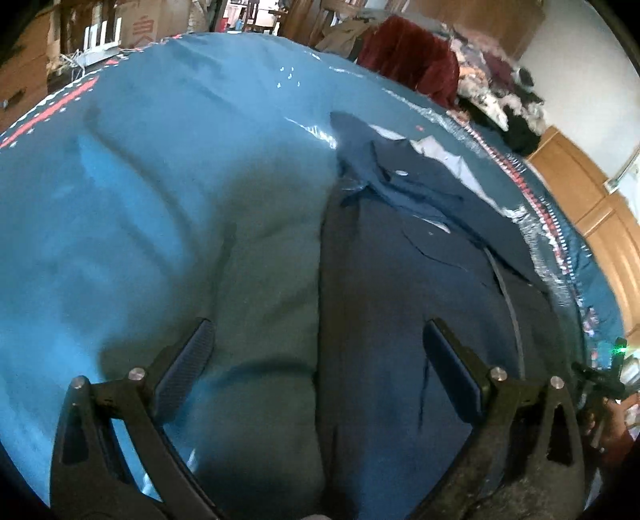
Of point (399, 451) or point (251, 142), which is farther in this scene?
point (251, 142)

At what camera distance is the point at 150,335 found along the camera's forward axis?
3.35 inches

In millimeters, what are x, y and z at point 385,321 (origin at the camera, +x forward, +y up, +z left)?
(138, -39, -41)

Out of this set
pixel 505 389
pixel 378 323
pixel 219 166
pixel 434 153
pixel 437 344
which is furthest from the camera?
pixel 434 153

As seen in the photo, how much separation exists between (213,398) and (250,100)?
307mm

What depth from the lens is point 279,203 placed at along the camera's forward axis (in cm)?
16.4

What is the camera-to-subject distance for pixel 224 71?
293mm

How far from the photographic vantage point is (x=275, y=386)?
0.098 meters

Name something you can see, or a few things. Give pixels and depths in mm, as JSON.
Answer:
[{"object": "teal bed cover", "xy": [160, 180], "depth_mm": 132}]

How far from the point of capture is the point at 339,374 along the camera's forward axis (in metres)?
0.111

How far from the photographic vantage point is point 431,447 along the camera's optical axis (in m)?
0.100

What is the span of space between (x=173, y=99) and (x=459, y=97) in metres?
1.668

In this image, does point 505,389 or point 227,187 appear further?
point 227,187

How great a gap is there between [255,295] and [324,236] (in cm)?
6.2

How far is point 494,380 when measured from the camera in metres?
0.056

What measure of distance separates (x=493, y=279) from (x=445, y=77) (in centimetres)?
140.6

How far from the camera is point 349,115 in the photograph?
34.2cm

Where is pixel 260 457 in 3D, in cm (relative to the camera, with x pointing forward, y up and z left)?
(7.6, -8.6, 2.4)
